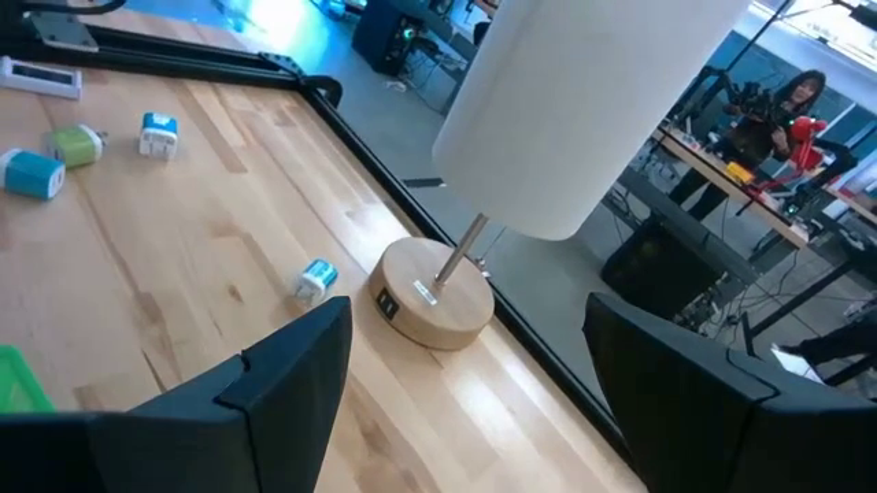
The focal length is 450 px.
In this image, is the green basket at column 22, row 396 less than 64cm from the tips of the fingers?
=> yes
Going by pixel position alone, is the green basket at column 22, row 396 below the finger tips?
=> yes
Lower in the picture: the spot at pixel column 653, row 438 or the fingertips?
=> the spot at pixel column 653, row 438
